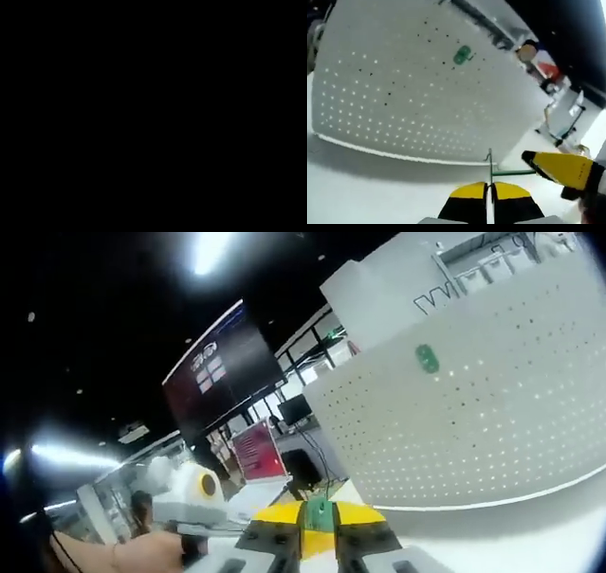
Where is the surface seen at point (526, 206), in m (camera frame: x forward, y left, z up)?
(0.065, -0.036, -0.053)

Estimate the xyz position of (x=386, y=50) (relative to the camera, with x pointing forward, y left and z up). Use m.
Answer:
(0.242, 0.136, 0.111)

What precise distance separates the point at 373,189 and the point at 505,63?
43.5cm

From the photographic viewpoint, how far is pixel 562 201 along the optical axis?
1.773 ft

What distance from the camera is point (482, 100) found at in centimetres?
39.0

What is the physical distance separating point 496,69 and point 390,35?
25.4cm

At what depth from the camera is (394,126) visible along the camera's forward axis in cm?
33.7

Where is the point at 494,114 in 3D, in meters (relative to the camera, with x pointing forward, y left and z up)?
(0.437, -0.114, -0.007)

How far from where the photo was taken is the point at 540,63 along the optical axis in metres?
3.544

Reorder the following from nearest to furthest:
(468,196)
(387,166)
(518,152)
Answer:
(468,196) → (387,166) → (518,152)

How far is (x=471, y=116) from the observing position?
406 millimetres

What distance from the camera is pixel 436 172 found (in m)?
0.423

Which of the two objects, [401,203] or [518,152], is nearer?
[401,203]

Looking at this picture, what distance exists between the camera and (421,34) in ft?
0.812

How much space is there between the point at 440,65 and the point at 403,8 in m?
0.141

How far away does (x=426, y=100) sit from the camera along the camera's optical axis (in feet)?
1.089

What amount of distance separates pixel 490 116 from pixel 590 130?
5393 millimetres

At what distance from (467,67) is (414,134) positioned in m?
0.209

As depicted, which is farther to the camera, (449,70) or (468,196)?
(449,70)

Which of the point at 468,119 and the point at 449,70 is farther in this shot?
the point at 468,119

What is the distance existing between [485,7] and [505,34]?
74.6 cm

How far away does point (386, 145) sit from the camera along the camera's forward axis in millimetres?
358

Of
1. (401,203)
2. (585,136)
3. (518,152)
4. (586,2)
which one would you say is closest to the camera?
(401,203)
